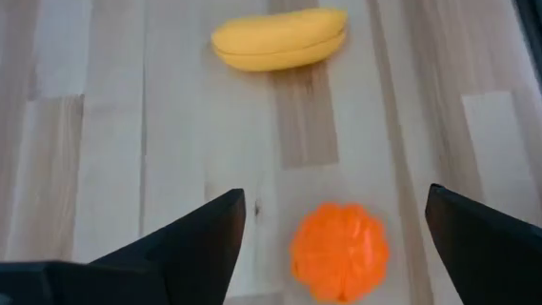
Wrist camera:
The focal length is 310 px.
the ribbed orange fruit grasp width (centimeters): 4.9
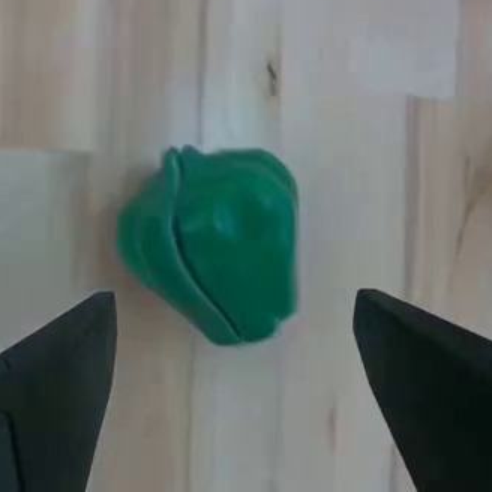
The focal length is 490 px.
the green pepper grasp width (centimeters): 4.6
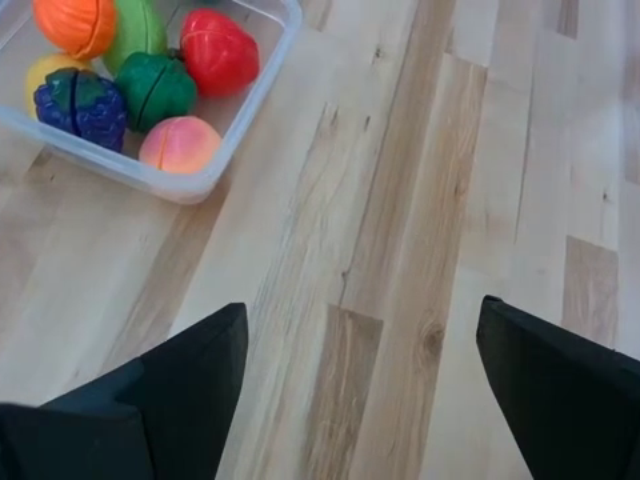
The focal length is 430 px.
the dark green pepper grasp width (centimeters): 4.4
